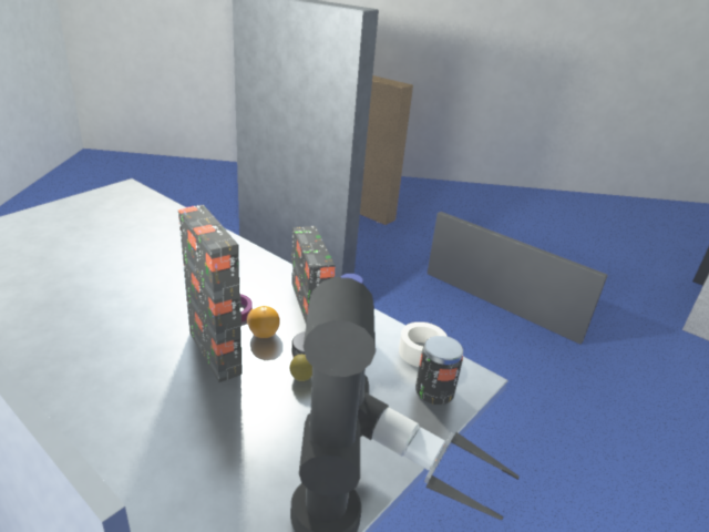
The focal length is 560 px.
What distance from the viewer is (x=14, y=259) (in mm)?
1513

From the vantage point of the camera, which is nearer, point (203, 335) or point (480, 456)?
point (480, 456)

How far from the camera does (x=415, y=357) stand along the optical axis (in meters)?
1.267

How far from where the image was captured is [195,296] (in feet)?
3.863

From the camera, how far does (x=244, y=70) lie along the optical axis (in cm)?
256.2

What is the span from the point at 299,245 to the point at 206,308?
1.065 ft

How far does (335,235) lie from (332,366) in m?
1.892

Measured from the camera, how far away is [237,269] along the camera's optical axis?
3.482 ft

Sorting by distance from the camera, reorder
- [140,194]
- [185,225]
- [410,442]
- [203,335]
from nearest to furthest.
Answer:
[410,442], [185,225], [203,335], [140,194]

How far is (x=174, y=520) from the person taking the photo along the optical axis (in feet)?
2.942

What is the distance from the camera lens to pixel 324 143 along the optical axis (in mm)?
2409

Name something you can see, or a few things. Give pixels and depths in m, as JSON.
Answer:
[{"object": "jar", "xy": [439, 369], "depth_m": 1.126}, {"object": "box", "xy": [212, 290], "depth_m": 1.060}, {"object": "ball", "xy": [300, 368], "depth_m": 1.170}]

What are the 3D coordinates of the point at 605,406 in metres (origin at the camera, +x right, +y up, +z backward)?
(1.067, -0.599, -2.487)

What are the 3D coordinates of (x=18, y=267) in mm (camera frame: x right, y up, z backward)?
(-930, -5, -1481)

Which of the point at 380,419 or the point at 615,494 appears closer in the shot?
the point at 380,419

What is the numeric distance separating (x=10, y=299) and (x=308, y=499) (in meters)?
0.970

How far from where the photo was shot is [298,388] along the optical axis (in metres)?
1.183

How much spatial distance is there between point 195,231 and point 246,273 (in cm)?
49.5
